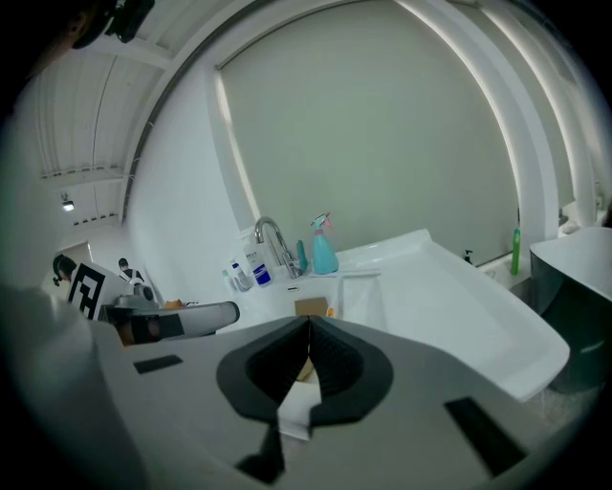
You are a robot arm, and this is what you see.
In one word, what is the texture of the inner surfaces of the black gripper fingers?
Ridged
Camera distance of the pink trigger seen at column 327, row 220? Give it in centimeters. Round it.
~49 centimeters
Looking at this photo, what's the depth of the spot at column 397, row 217? Give it in centimeters. Round it.
~62 centimeters
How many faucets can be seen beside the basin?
One
Please tell me whether the spot at column 207, row 311 or the spot at column 332, row 225 is farther from the camera.
the spot at column 332, row 225
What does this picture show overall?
A wide-angle view from above a gripper shows a white sink with a faucet, several bottles along its edge and a large mirror-like panel behind it.
